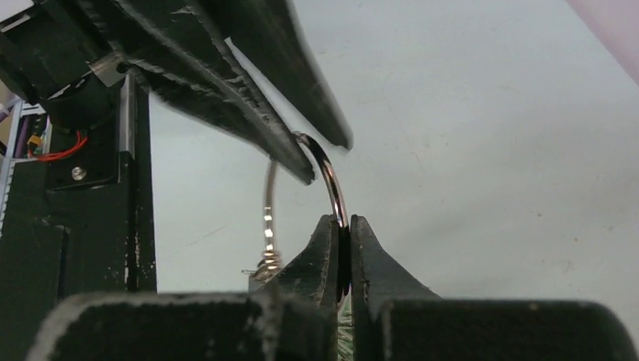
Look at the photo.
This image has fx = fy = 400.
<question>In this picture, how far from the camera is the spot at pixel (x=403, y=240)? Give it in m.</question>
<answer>About 0.427 m from the camera.</answer>
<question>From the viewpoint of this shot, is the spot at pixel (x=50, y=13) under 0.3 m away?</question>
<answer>no</answer>
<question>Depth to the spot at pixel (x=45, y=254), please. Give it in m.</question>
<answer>It's about 0.404 m away.</answer>
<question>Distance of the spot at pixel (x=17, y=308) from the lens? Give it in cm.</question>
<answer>The depth is 37.8 cm.</answer>
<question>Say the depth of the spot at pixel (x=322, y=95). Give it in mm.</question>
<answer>That's 137 mm.</answer>
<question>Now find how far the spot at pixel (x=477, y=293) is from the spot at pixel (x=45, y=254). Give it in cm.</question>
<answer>~43.5 cm</answer>
